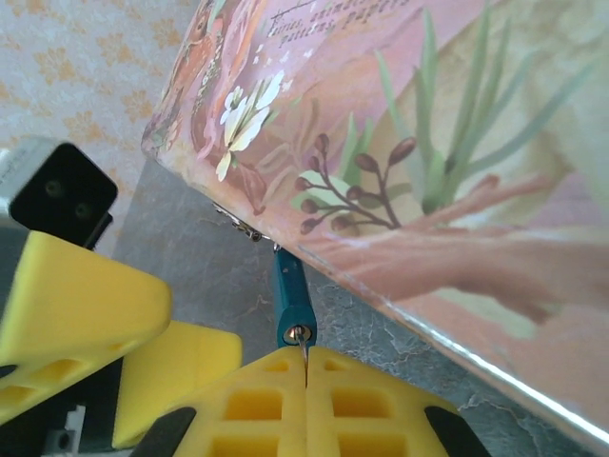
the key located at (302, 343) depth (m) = 0.096
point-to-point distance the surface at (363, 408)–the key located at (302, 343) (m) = 0.027
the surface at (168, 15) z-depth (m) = 0.652
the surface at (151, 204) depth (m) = 0.484
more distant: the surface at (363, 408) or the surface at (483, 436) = surface at (483, 436)
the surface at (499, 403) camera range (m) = 0.110
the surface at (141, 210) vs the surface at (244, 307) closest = surface at (244, 307)
